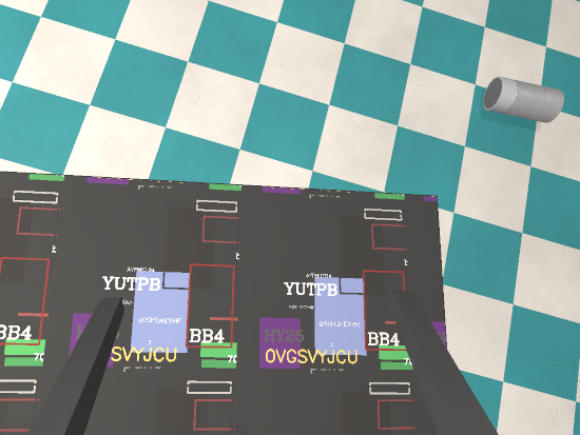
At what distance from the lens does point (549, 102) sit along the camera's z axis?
37.1 centimetres

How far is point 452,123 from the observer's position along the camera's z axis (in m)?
0.380

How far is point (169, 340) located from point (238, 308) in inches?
1.39

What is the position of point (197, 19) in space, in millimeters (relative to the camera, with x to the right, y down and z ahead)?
(-71, -152, 361)

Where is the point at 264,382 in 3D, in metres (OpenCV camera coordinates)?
(-0.012, 0.077, 0.216)

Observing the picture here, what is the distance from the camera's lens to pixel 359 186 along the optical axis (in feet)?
1.157

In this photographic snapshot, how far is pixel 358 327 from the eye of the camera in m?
0.230

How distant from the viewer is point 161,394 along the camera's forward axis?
0.206 metres

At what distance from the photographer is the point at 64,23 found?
341 millimetres

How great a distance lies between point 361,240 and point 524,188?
0.203 meters

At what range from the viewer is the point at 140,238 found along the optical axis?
0.724 ft

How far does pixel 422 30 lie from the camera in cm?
39.6

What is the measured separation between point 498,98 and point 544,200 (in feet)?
0.287

